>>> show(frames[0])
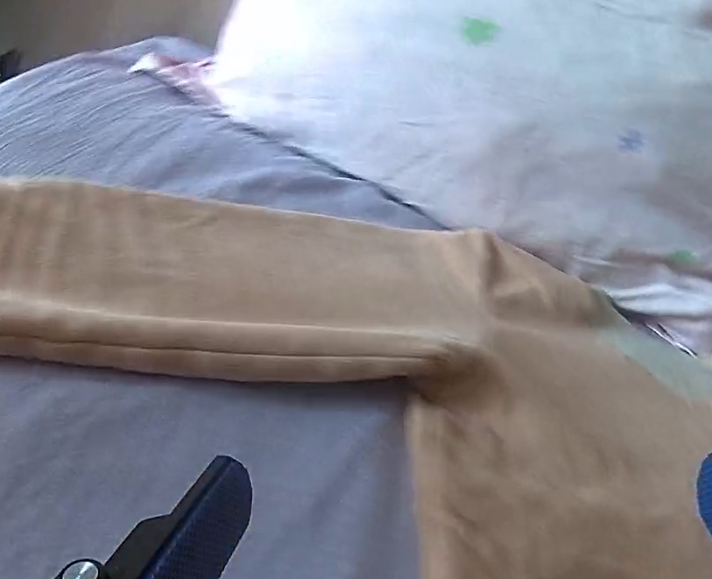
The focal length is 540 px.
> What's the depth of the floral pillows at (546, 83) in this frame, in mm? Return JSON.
{"result_mm": 349}
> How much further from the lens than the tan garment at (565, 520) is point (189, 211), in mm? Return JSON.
{"result_mm": 77}
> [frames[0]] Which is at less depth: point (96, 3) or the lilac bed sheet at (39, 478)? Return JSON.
{"result": "lilac bed sheet at (39, 478)"}
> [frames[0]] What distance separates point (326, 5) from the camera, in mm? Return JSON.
{"result_mm": 363}
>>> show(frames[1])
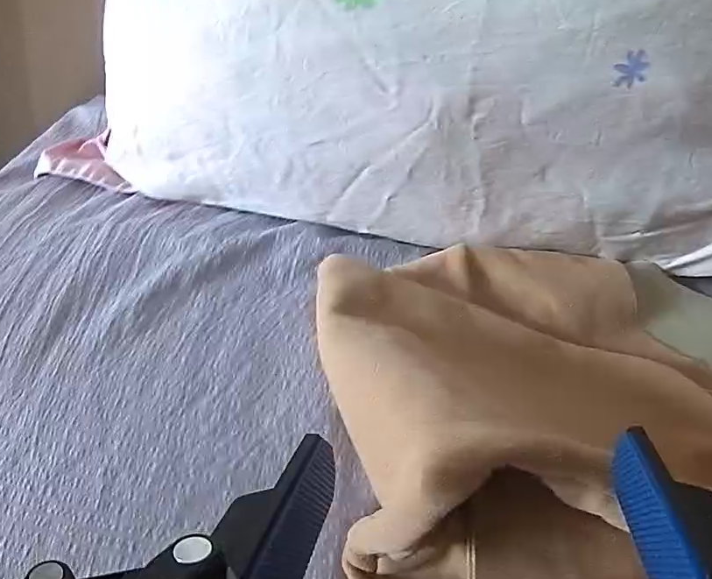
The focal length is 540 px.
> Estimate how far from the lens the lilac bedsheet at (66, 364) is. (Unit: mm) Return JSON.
{"result_mm": 241}
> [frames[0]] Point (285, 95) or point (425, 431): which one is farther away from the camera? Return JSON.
{"result": "point (285, 95)"}
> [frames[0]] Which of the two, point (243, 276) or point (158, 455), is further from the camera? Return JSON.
{"result": "point (243, 276)"}
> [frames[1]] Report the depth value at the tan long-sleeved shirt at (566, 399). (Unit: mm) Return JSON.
{"result_mm": 210}
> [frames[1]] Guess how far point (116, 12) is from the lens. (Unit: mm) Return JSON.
{"result_mm": 288}
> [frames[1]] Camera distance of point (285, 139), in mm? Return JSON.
{"result_mm": 278}
